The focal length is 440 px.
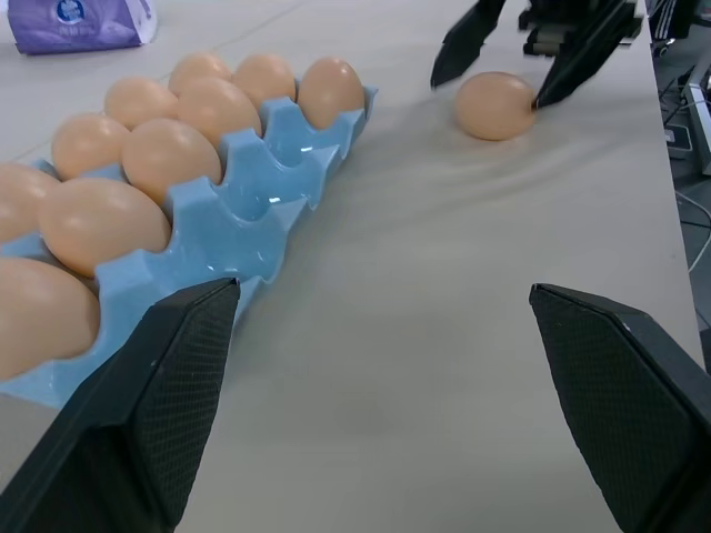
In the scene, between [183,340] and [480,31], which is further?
[480,31]

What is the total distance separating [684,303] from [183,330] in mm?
194

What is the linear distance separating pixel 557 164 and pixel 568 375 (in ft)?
0.677

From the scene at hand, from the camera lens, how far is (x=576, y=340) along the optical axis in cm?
8.4

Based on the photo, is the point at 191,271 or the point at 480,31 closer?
the point at 191,271

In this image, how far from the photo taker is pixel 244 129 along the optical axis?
0.741ft

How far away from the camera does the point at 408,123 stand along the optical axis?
308 mm

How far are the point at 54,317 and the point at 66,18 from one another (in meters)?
0.425

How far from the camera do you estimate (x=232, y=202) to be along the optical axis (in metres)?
0.196

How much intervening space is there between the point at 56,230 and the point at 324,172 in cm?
11.6

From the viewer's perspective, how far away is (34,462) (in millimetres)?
53

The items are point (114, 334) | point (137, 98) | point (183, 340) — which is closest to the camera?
point (183, 340)

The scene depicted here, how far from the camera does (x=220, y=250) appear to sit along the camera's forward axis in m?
0.181

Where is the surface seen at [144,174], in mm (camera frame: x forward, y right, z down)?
(184, -89, -40)

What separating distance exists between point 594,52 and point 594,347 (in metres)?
0.247

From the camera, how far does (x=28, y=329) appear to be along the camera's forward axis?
0.138 m

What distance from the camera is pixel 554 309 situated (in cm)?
9.3

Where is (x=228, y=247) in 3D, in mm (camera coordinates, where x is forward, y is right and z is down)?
(182, -53, -9)

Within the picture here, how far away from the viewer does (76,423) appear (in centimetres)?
5.6

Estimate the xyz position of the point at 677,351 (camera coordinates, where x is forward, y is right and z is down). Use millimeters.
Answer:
(67, 50, 13)

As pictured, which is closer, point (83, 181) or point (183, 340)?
point (183, 340)

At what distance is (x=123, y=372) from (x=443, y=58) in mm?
291

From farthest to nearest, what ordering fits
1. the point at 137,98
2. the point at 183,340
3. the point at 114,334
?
the point at 137,98, the point at 114,334, the point at 183,340
